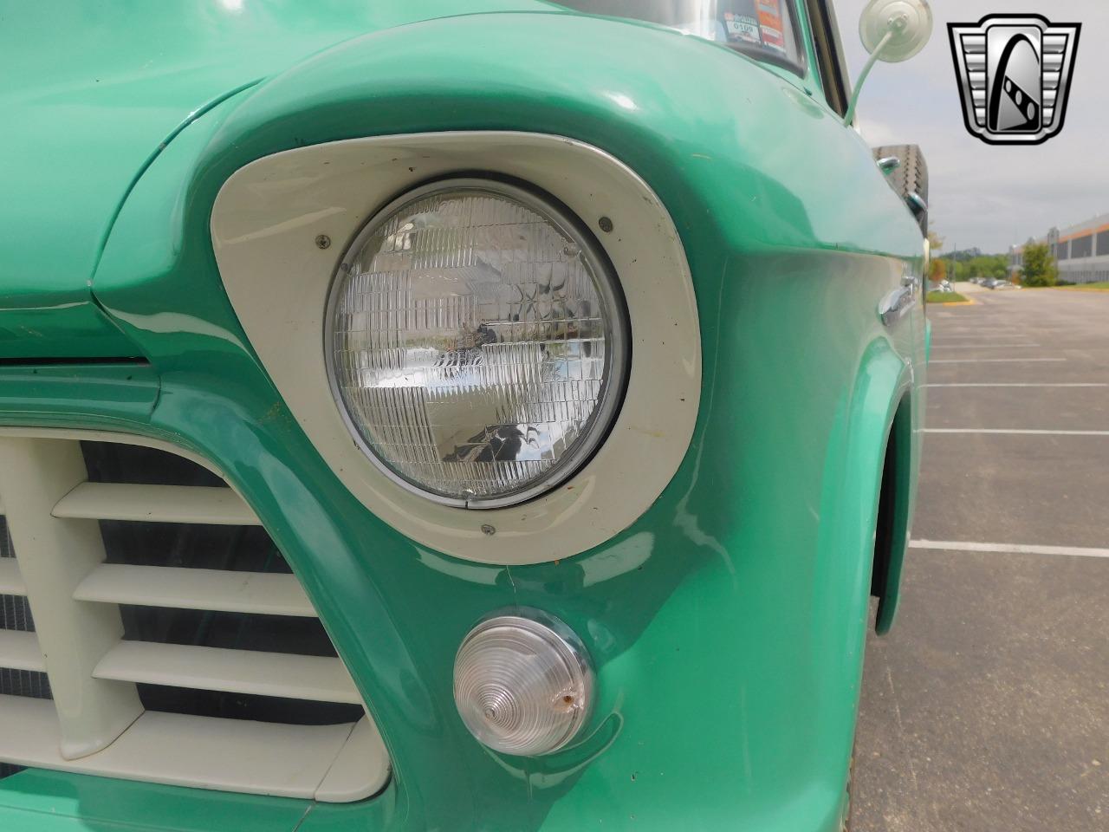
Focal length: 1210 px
What would you say the width of the cream headlight bezel at (311, 244) is (centimeters)? A rough figure will do.
Answer:
29 cm
